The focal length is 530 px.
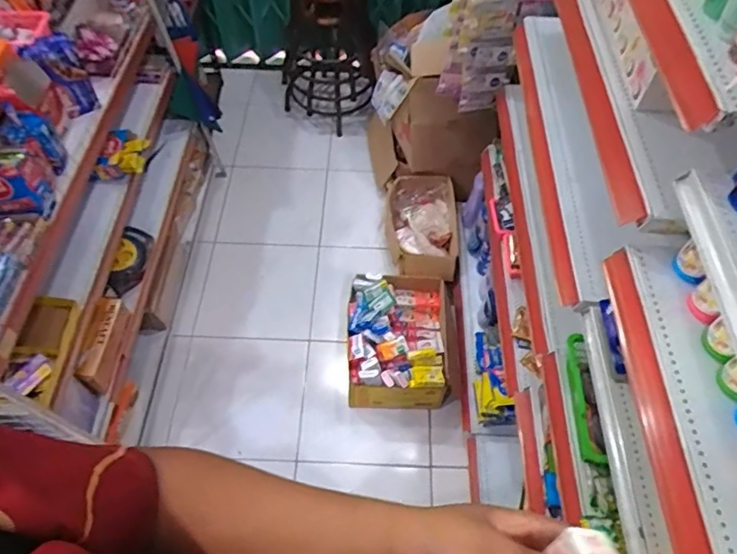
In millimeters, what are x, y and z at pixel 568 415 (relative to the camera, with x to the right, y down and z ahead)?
(377, 262, 1009)

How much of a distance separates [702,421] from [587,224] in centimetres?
43.4

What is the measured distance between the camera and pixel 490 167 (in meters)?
1.69

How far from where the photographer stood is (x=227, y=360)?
175.2 cm

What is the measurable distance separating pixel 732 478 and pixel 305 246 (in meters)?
1.69

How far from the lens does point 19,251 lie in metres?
1.09

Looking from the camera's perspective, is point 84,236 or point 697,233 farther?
point 84,236

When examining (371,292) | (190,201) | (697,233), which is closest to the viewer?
(697,233)

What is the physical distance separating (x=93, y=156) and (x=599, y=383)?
1.30 m

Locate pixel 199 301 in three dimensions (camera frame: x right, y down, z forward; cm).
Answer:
(-61.1, 9.0, 193.8)

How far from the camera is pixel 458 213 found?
1.93 meters

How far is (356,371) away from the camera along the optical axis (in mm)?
1526

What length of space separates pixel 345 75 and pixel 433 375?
4.408ft

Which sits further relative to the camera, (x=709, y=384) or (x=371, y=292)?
(x=371, y=292)

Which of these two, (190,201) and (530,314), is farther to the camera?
(190,201)

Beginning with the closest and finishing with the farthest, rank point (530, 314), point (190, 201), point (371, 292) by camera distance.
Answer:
point (530, 314)
point (371, 292)
point (190, 201)

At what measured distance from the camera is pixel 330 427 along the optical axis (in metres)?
1.58

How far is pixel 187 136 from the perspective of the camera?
6.207 feet

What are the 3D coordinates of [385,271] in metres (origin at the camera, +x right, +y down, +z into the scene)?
(0.058, -0.020, 1.856)

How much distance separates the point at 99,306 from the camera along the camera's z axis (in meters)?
1.35

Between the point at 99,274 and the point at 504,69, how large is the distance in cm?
126.6

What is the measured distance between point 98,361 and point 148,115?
0.82 metres

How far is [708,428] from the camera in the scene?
2.053 ft
